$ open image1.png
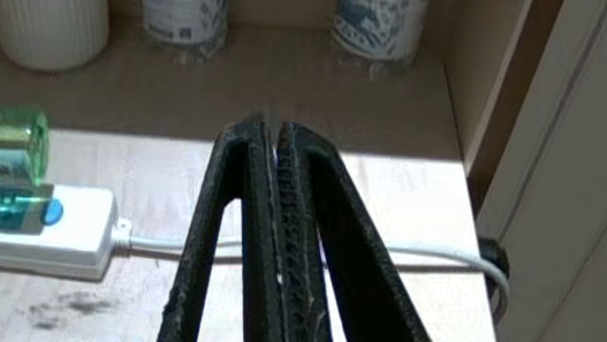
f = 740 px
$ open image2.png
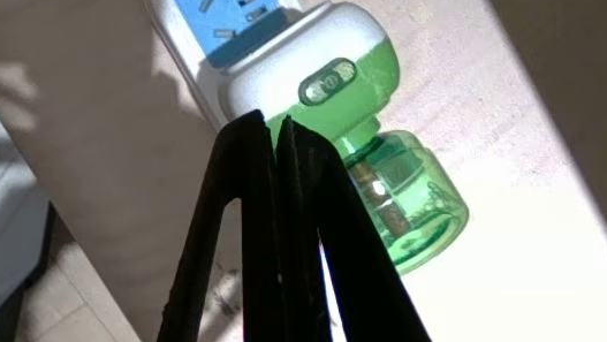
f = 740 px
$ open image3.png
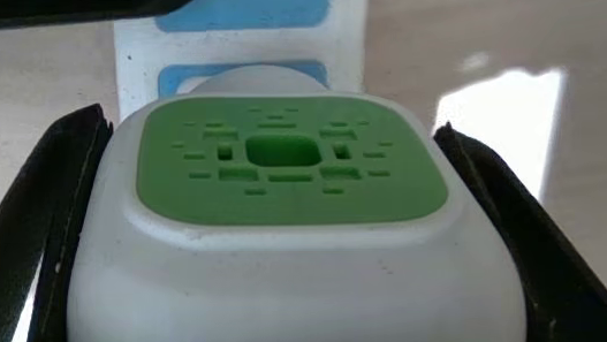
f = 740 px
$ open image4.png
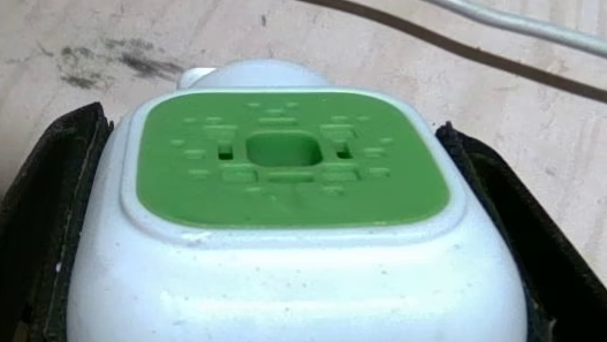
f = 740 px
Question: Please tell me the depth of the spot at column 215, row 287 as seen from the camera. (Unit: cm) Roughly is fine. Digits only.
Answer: 7

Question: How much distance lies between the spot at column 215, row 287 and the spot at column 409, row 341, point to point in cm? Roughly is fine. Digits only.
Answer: 2

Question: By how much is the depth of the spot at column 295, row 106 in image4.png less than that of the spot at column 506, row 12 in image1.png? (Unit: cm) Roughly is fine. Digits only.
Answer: 39

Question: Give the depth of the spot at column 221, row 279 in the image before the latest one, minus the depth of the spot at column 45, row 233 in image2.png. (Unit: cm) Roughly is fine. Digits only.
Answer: -80

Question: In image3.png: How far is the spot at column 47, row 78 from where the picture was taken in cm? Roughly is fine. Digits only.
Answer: 17

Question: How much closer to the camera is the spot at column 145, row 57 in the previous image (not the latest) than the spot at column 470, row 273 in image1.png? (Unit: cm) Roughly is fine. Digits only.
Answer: 33

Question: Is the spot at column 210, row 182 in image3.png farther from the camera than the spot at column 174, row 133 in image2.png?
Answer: No.

